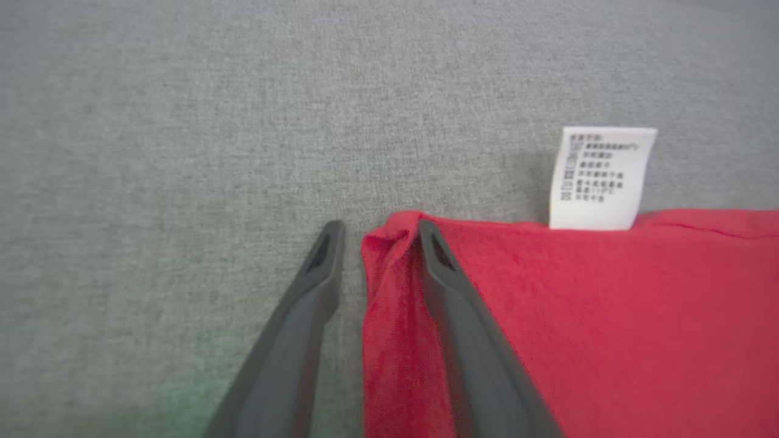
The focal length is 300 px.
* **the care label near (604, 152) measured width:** 2.9cm.
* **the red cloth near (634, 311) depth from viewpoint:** 9.6cm.
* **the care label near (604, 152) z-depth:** 9.4cm.
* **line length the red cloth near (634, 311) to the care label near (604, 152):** 5.4cm.
